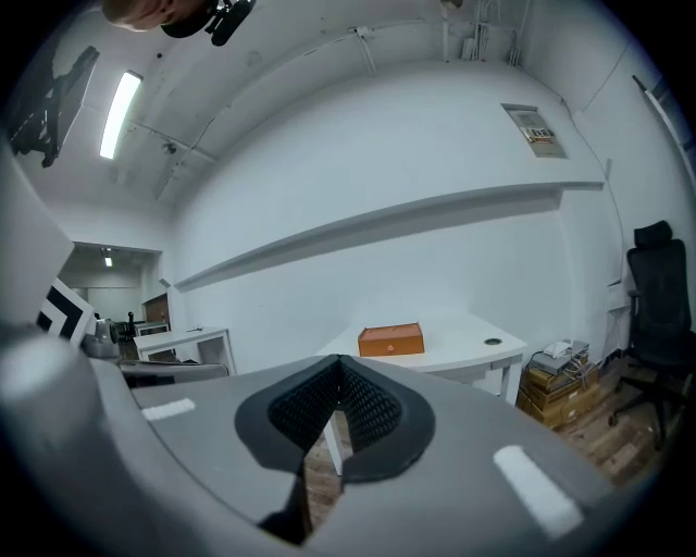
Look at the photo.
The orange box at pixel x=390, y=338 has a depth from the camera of 57.1 cm.
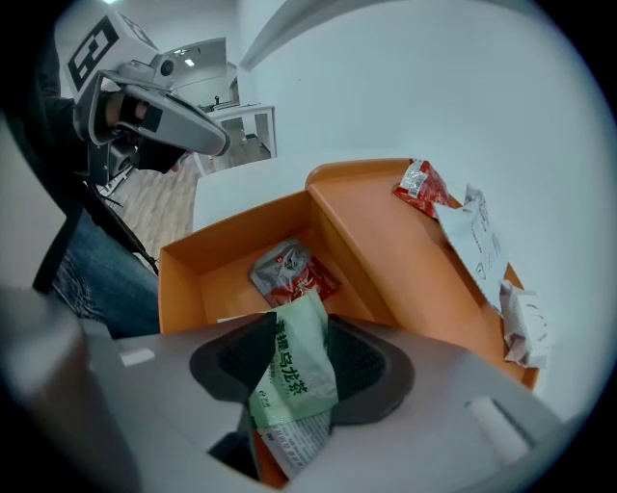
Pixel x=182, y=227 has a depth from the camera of 113.9 cm.
